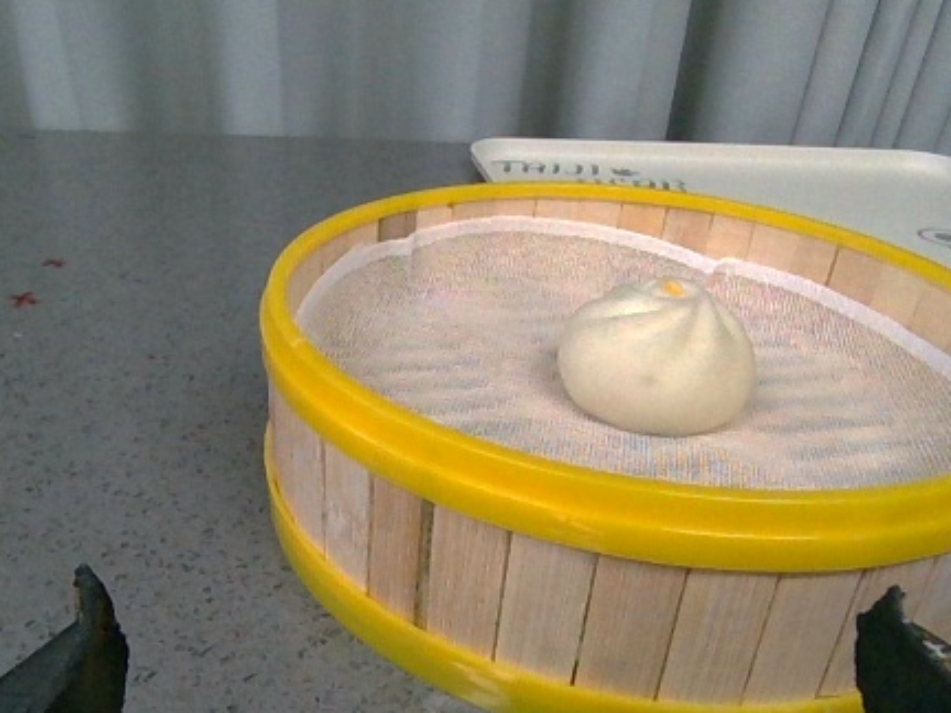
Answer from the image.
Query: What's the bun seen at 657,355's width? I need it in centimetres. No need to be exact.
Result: 6 centimetres
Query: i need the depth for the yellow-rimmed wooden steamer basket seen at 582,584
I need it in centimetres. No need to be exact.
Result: 18 centimetres
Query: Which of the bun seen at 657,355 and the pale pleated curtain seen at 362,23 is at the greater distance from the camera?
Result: the pale pleated curtain
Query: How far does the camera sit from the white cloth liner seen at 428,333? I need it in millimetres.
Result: 309 millimetres
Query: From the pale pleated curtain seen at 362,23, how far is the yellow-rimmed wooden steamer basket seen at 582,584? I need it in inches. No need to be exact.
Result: 25 inches
